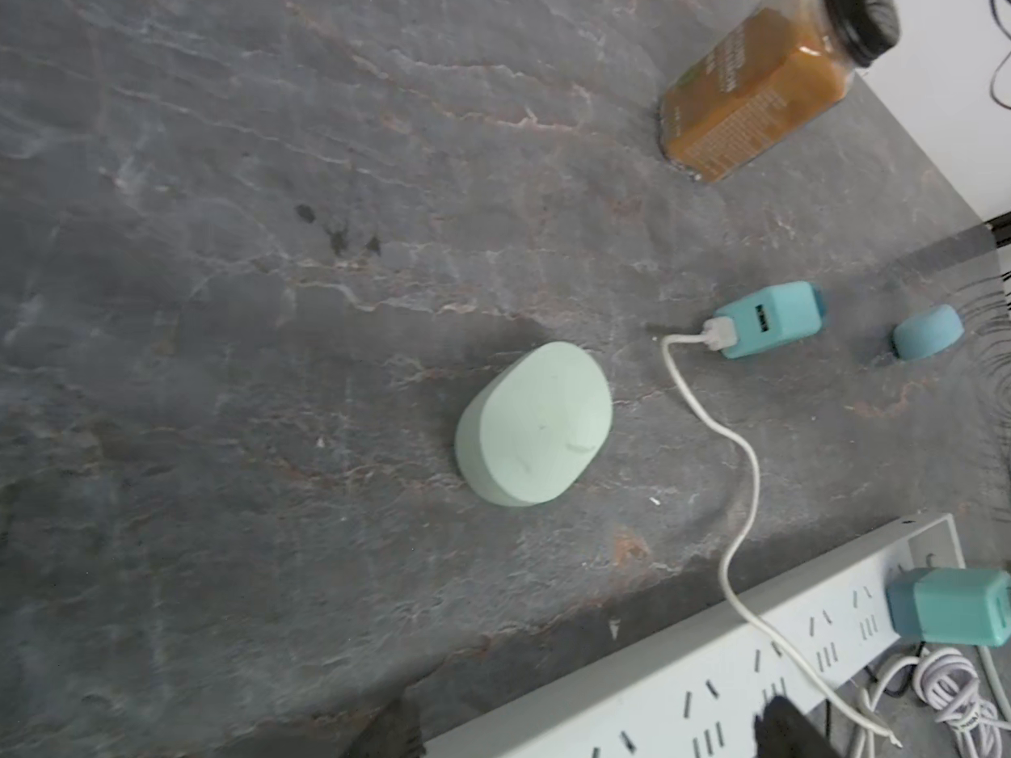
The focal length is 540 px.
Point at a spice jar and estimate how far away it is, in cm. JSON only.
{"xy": [776, 73], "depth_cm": 23.8}
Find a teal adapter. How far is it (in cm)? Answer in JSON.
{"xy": [954, 605], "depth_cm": 25.7}
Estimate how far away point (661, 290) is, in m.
0.267
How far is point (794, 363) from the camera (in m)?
0.331
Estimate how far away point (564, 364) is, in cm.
18.8
